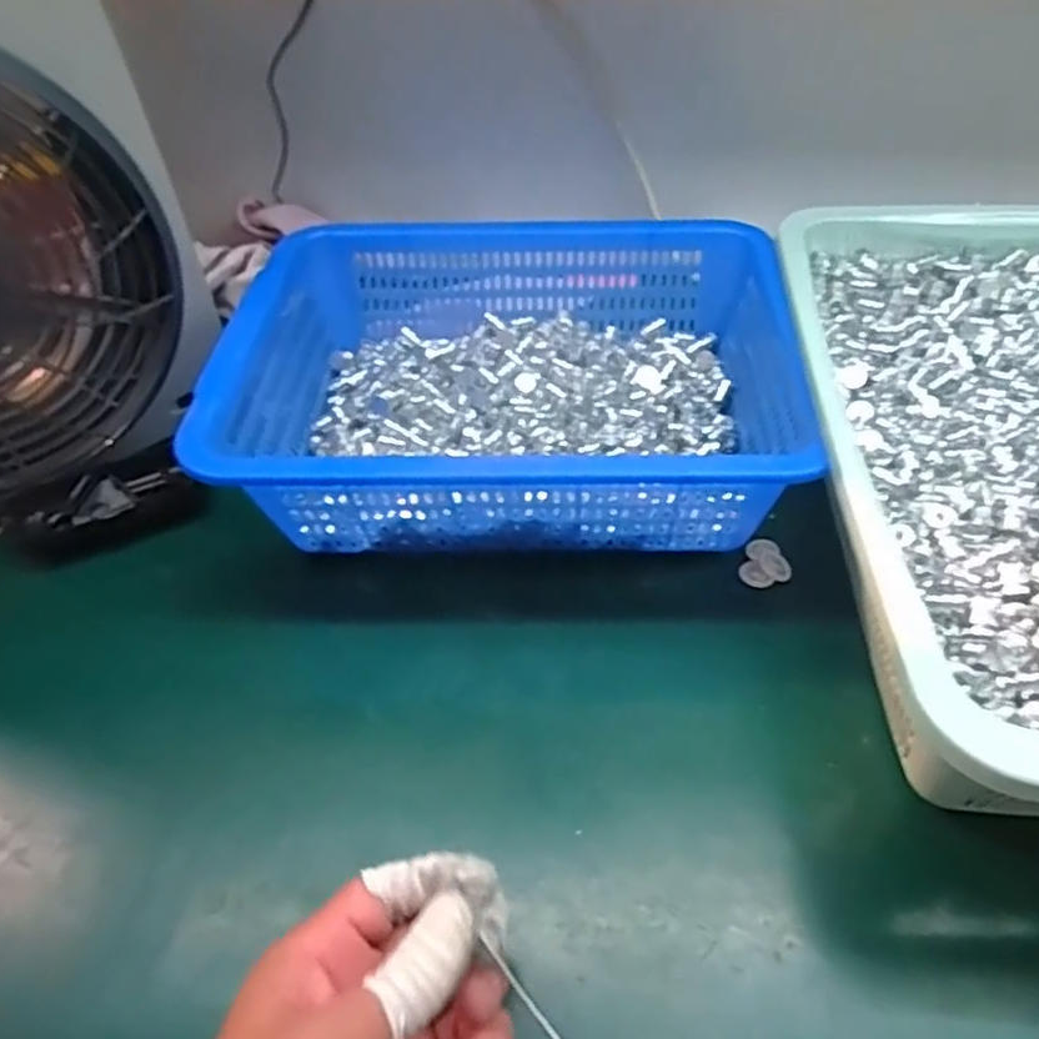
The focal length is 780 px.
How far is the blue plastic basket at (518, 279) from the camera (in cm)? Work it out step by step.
Endpoints: (174, 438), (821, 434)
True size: about 42.6 cm
Apparent size = sqrt((821 - 174)^2 + (438 - 434)^2) = 647 px
Distance from the camera = focal length * true size / apparent size = 780 * 42.6 / 647 = 51.4 cm
